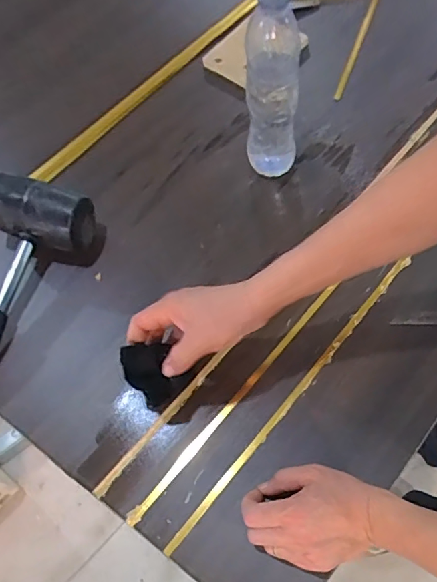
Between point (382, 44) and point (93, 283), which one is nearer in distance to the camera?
point (93, 283)

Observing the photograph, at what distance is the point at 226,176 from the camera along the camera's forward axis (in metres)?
0.703

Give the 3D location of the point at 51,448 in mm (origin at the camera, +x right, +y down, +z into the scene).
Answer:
(-178, 179, 514)

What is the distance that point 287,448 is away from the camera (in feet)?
1.600

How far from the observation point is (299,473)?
433 mm

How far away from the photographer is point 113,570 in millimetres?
1193

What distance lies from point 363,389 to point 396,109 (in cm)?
44.4

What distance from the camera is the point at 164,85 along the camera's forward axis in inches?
31.42

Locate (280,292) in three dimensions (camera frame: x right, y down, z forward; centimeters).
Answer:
(6.3, 0.8, 45.0)

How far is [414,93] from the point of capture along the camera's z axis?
75.1cm

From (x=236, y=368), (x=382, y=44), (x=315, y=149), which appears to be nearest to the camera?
(x=236, y=368)

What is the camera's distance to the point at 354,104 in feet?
2.477

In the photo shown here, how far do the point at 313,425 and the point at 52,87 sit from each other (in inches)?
25.42

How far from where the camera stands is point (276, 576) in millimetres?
413

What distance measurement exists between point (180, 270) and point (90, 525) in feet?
3.364

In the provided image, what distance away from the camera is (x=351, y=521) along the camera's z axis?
39.4 centimetres

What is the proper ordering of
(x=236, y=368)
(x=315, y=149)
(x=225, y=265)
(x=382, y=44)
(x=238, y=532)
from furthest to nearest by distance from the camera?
1. (x=382, y=44)
2. (x=315, y=149)
3. (x=225, y=265)
4. (x=236, y=368)
5. (x=238, y=532)

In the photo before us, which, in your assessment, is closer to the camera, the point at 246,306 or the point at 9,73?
the point at 246,306

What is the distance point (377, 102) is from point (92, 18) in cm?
46.3

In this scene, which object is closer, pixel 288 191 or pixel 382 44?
pixel 288 191

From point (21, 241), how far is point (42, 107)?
280 mm

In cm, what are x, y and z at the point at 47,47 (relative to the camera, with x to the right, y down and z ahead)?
(-23.9, -33.5, 85.6)

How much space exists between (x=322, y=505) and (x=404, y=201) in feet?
0.926
